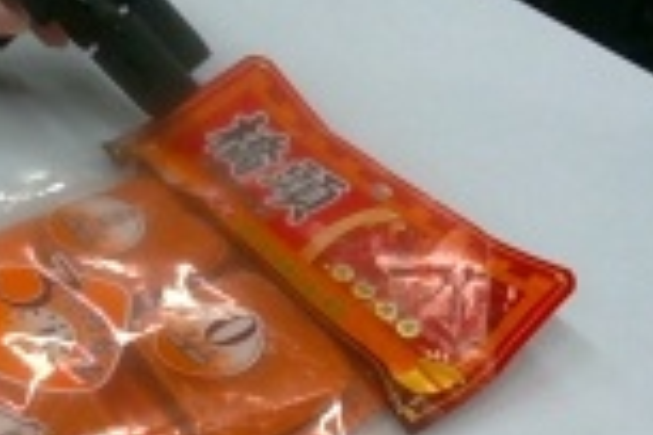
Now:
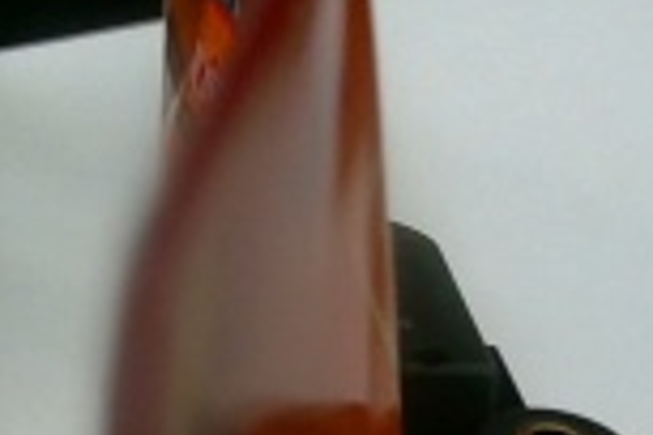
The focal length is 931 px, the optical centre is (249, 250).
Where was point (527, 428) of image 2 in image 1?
on the gripper
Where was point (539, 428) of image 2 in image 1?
on the gripper
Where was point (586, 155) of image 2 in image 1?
[242, 15]
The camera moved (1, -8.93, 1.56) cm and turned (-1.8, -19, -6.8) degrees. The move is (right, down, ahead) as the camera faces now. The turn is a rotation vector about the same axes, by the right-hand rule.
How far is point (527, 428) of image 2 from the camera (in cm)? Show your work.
Same point in image 1: it moves with the camera, so can't triangulate
Depth by eye ~ 7.5 cm
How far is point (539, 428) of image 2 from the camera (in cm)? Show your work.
Same point in image 1: it moves with the camera, so can't triangulate
Depth by eye ~ 7.5 cm
